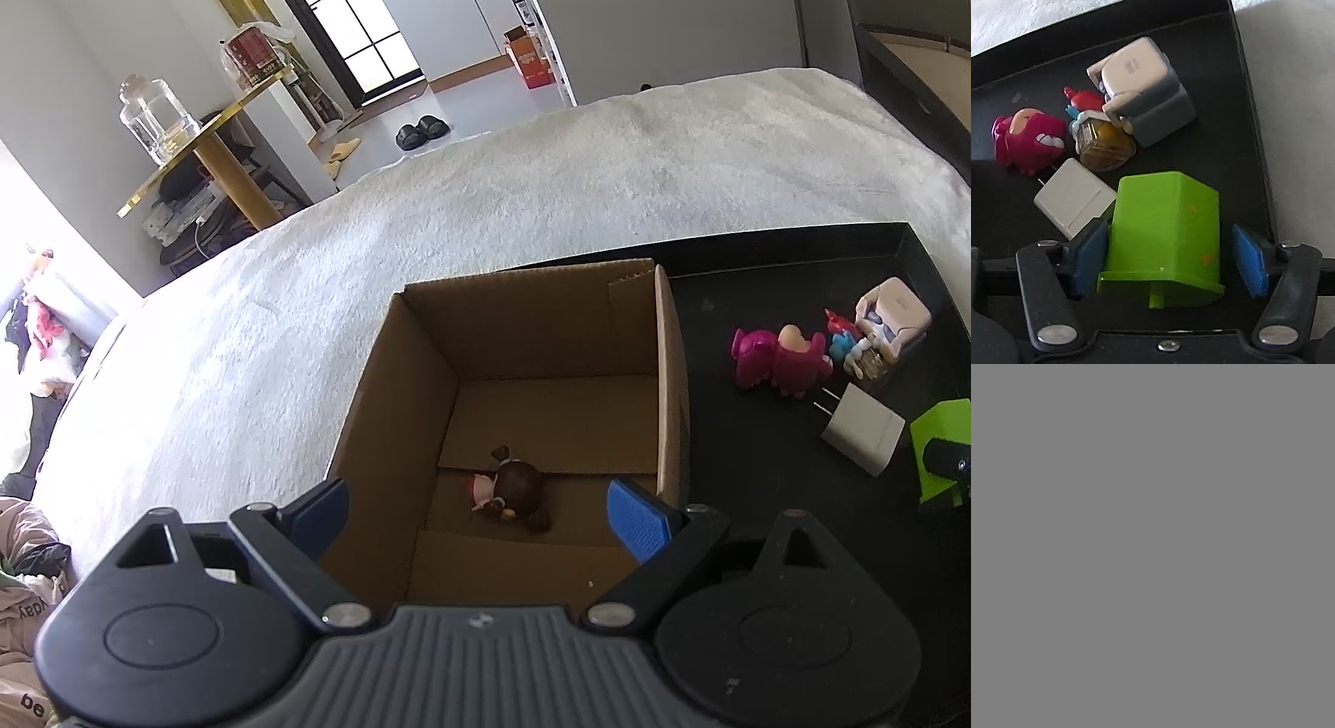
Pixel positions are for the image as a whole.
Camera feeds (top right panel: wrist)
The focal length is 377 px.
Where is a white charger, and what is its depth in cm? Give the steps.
Pixel: (1076, 198)
Edges: (1053, 224), (1098, 177)
Size in the image = sqrt((1098 - 1053)**2 + (224 - 177)**2) = 65 px
Actual size ~ 3.5 cm
Depth = focal length * actual size / size in the image = 377 * 3.5 / 65 = 20.3 cm
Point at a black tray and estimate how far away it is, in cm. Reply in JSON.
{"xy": [1221, 94], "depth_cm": 22.1}
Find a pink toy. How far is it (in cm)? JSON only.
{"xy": [1031, 139], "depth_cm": 21.3}
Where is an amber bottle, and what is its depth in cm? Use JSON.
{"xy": [1106, 145], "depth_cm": 20.3}
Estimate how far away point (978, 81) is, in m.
0.319
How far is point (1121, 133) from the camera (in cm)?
20.7
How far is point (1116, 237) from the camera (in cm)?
12.6
